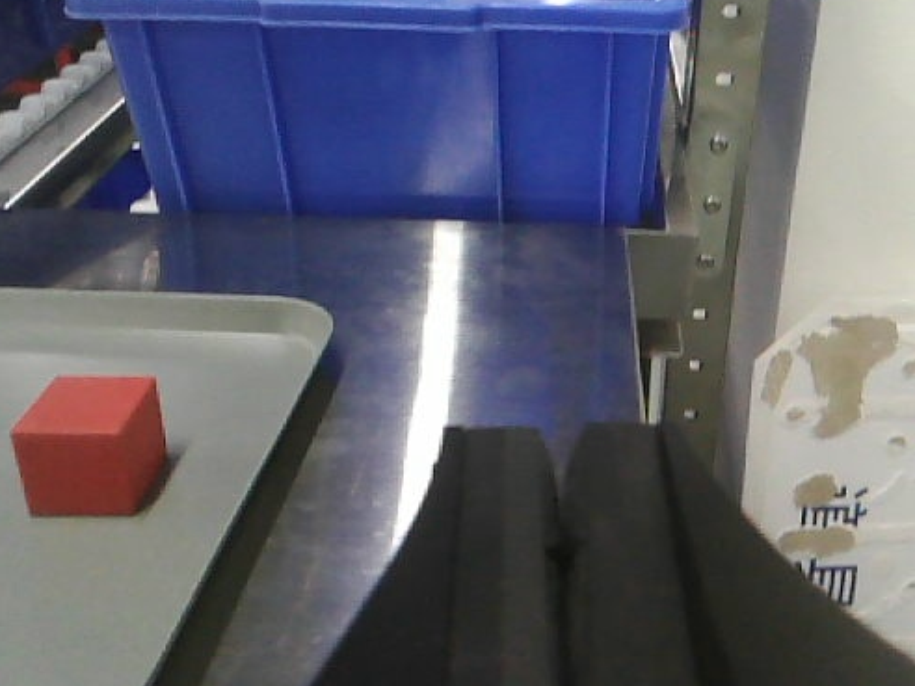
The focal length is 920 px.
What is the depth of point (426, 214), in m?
0.572
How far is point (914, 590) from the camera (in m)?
0.906
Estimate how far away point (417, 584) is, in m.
0.085
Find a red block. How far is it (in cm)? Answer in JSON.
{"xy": [90, 447], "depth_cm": 29.5}
